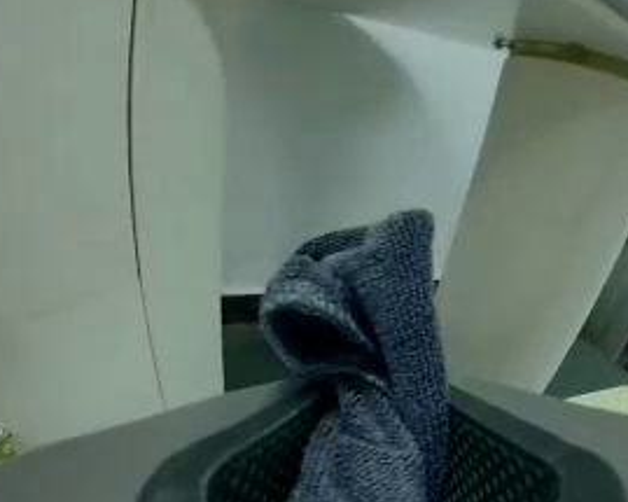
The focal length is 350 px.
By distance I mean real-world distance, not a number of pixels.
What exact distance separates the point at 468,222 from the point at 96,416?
0.561 metres

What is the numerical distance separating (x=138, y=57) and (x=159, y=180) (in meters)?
0.086

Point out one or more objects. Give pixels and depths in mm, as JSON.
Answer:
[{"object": "cloth", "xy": [365, 468], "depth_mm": 81}]

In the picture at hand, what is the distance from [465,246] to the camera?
571 mm

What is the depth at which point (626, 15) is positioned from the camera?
18.9cm

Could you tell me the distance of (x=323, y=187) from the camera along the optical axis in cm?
79.1

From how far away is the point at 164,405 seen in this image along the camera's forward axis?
32.8 cm

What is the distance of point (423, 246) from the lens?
0.088 metres

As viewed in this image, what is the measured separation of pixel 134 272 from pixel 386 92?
2.136 feet

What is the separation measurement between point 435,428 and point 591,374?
1.125m

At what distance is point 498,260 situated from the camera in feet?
1.640

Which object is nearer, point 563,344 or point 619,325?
point 563,344

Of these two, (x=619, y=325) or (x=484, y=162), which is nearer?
(x=484, y=162)

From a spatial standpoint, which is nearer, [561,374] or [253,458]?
[253,458]

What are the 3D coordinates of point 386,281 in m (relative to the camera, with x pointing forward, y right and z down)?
(0.085, 0.017, 0.008)

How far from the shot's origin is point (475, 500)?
7.3 centimetres

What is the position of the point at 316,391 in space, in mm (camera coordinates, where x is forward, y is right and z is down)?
(94, 0, 38)

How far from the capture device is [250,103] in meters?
0.655
